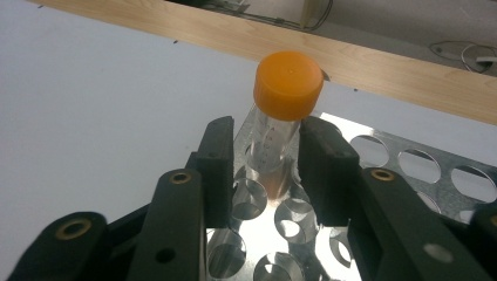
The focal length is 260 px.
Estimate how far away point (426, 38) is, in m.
1.463
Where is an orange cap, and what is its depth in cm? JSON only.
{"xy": [288, 76], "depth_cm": 7.6}
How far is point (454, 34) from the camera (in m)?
1.486
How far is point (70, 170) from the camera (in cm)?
19.9
